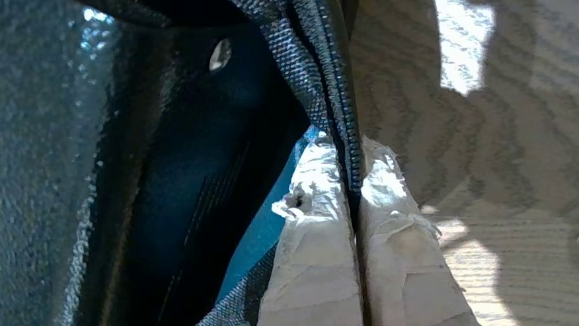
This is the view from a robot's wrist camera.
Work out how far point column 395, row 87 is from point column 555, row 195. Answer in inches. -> 4 inches
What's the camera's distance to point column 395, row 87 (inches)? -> 8 inches
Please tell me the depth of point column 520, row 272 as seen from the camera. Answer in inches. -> 9 inches
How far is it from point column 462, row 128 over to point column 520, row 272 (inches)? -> 3 inches
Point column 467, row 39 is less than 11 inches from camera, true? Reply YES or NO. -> YES
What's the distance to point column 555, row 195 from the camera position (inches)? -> 8 inches
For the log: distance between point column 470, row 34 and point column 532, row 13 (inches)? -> 1 inch
